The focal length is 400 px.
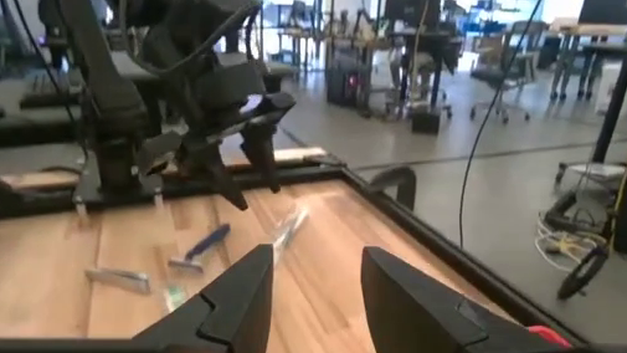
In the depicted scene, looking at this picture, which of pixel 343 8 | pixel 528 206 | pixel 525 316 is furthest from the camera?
pixel 343 8

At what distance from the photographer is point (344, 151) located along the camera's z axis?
3675 millimetres

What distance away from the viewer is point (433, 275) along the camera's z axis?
1.473ft

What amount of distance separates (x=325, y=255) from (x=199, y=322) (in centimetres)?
43.0

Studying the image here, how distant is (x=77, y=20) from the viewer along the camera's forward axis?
0.52 meters

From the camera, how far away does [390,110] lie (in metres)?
4.86

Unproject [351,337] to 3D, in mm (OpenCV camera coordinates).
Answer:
(34, 145, 361)

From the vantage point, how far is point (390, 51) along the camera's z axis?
4.77 m

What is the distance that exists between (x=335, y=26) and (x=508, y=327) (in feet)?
17.05

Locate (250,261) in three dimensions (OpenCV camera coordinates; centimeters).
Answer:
(-1.5, 1.9, 9.0)

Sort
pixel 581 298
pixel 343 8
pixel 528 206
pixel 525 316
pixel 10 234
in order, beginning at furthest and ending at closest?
pixel 343 8
pixel 528 206
pixel 581 298
pixel 10 234
pixel 525 316

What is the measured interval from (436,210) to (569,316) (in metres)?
1.02

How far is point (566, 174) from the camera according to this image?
3244mm

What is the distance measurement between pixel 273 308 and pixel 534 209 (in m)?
2.71

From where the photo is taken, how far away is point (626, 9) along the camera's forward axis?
8.102 feet

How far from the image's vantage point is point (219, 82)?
1.231ft

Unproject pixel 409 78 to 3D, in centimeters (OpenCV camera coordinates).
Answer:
(109.3, -112.0, 475.5)

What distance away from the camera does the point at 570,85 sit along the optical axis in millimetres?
5477

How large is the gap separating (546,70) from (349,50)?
273.5 centimetres

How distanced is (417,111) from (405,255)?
412.3 cm

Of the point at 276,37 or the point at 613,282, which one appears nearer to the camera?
the point at 613,282

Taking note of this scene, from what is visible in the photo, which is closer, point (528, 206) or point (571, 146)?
point (528, 206)

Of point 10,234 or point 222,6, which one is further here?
point 10,234
